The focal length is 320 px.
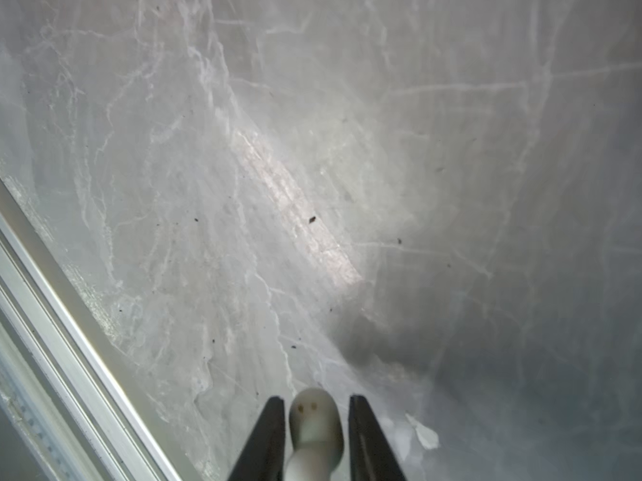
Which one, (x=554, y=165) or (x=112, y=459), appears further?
(x=112, y=459)

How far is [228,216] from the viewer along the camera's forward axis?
0.400 feet

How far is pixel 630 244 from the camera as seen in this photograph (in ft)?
0.260

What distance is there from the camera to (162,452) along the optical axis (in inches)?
7.14

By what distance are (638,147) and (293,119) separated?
0.088 metres

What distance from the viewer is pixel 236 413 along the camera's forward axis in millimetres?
147

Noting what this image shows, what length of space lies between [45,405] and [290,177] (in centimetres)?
23.7

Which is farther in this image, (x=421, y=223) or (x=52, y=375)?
(x=52, y=375)

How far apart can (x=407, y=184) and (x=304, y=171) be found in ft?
0.111

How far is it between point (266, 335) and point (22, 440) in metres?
0.250

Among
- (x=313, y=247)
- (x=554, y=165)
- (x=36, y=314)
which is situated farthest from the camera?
(x=36, y=314)

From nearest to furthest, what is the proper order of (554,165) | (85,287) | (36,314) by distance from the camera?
(554,165) → (85,287) → (36,314)

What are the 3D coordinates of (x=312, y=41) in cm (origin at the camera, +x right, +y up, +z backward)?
(-0.3, 5.6, -9.5)

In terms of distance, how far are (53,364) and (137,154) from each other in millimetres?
157

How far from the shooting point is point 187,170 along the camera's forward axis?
12.4 cm

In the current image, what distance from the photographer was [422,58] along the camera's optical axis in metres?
0.086

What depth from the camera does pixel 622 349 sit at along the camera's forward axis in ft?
0.281

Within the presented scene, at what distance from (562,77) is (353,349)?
0.310 feet

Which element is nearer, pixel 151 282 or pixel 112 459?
pixel 151 282

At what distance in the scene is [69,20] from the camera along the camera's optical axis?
0.421ft

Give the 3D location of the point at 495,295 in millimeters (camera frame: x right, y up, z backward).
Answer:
(50, -15, -94)

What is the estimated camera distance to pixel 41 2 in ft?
0.432

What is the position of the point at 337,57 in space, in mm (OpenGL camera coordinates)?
(5, 51, -93)
